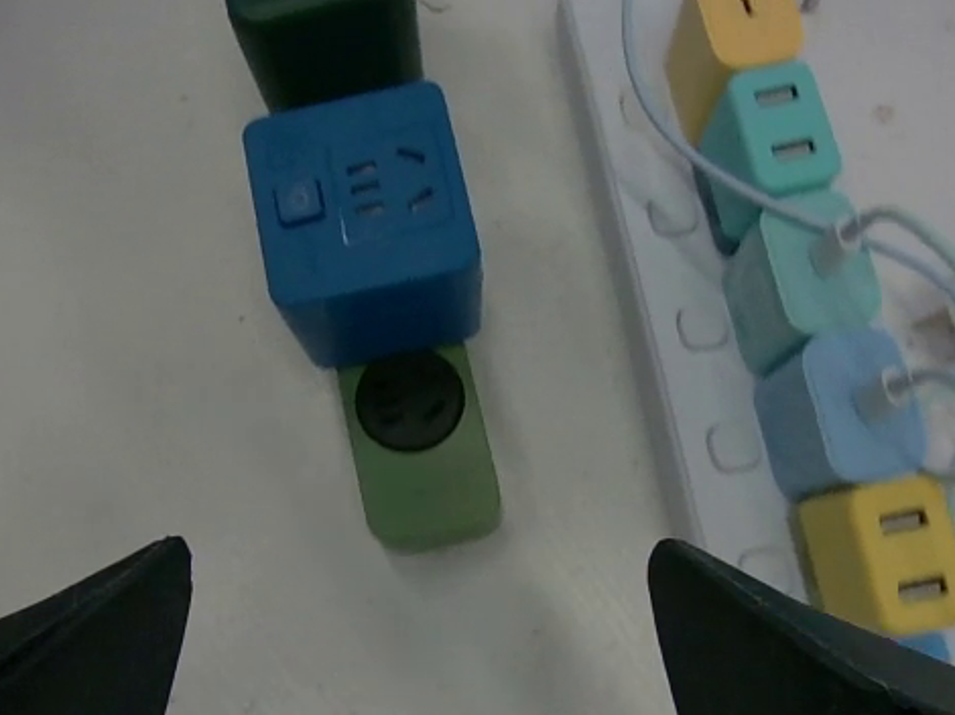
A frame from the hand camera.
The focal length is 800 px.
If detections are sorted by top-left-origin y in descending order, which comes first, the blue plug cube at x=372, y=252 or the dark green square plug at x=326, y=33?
the blue plug cube
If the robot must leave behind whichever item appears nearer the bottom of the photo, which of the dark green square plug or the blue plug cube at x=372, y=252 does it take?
the dark green square plug
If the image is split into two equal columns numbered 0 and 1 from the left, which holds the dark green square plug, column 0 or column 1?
column 0
